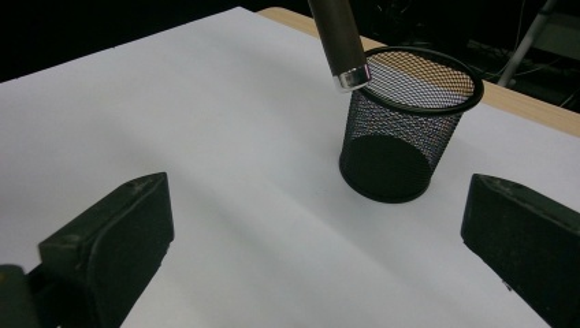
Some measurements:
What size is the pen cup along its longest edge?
About 12.6 cm
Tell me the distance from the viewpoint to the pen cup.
About 18.0 cm
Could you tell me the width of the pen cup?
About 7.2 cm
